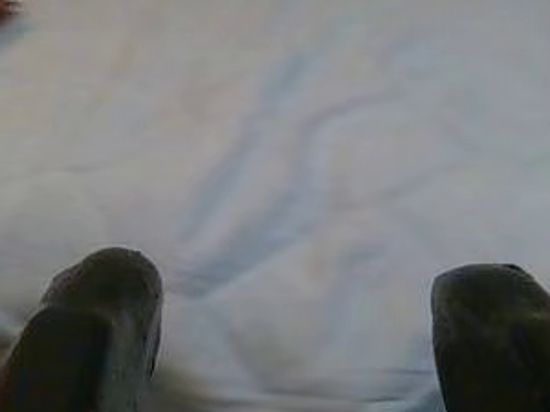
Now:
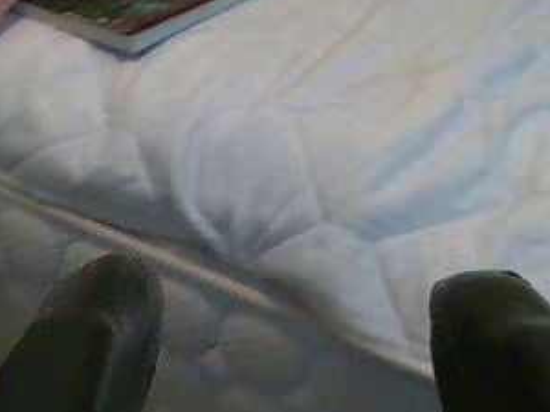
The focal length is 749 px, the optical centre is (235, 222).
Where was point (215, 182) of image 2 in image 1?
[9, 272]
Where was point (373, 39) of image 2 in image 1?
[141, 73]
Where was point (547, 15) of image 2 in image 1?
[303, 17]
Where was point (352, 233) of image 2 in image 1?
[178, 294]
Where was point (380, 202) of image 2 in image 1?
[198, 253]
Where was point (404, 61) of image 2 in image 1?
[180, 92]
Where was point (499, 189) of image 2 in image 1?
[314, 210]
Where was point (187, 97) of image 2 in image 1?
out of view
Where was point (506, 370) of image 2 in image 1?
on the gripper
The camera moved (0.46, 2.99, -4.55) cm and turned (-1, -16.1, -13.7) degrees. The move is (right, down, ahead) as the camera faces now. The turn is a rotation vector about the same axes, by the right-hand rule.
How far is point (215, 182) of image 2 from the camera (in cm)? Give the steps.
Match in image 1: (9, 272)
Lens distortion: small
With the camera's turn undone = (9, 272) rotated by (1, 16.1, 13.7) degrees = (221, 229)
Parallax in y = 229 - 182 = 47 px
Pixels from centre = 229 - 222 = 7 px
Depth = (focal length * move down - pixels from centre * move ahead) / parallax = (749 * 2.99 - 7 * (-4.55)) / 47 = (2239.51 - (-31.85)) / 47 = 2271.36 / 47 = 48.3 cm
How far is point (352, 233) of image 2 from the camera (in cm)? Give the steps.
Match in image 1: (178, 294)
Lens distortion: small
With the camera's turn undone = (178, 294) rotated by (1, 16.1, 13.7) degrees = (374, 292)
Parallax in y = 292 - 233 = 59 px
Pixels from centre = 292 - 222 = 70 px
Depth = (focal length * move down - pixels from centre * move ahead) / parallax = (749 * 2.99 - 70 * (-4.55)) / 59 = (2239.51 - (-318.5)) / 59 = 2558.01 / 59 = 43.4 cm
